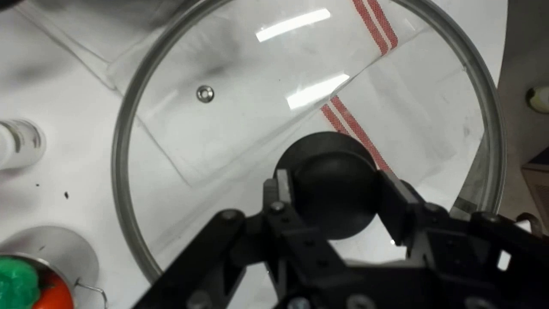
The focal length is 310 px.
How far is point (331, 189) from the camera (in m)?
0.16
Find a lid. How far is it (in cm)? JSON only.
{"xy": [263, 73], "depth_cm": 32.3}
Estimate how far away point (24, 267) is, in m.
0.23
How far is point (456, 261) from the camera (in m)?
0.09
